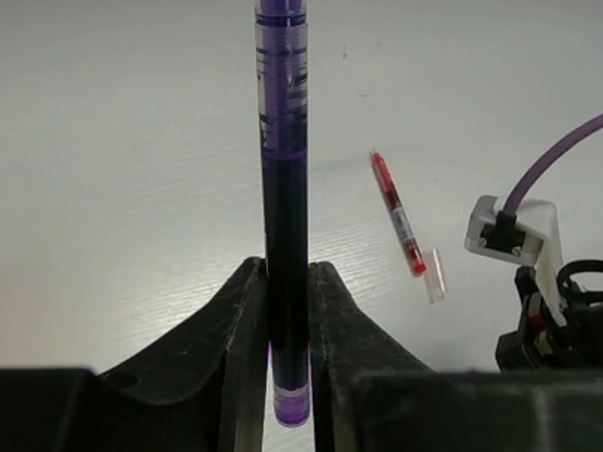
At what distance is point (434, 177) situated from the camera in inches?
21.04

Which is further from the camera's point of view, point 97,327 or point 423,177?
point 423,177

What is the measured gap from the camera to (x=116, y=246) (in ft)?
1.39

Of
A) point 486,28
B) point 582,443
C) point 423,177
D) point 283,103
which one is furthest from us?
point 486,28

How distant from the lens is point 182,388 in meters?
0.07

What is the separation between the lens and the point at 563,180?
0.58 metres

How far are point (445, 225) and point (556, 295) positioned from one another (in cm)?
20.3

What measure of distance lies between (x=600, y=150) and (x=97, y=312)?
52.8 cm

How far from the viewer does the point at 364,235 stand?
0.48 metres

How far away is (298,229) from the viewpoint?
12.6cm

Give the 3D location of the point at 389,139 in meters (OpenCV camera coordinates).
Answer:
(0.082, -0.081, 0.541)

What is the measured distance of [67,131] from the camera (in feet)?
1.50

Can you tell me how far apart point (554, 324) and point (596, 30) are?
56.2cm

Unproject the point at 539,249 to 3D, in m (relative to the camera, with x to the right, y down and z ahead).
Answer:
(0.129, 0.012, 0.313)

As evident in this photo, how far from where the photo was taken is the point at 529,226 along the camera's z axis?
1.020 ft

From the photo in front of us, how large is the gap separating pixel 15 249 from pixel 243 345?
361 millimetres

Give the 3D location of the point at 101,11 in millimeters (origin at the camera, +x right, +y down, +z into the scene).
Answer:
(-180, -194, 521)

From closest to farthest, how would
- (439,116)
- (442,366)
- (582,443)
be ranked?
(582,443), (442,366), (439,116)

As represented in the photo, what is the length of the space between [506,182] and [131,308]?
0.36 meters

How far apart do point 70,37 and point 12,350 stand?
0.27m

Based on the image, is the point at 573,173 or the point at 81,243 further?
the point at 573,173

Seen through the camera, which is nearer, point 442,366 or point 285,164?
point 285,164

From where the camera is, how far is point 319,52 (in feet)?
1.86
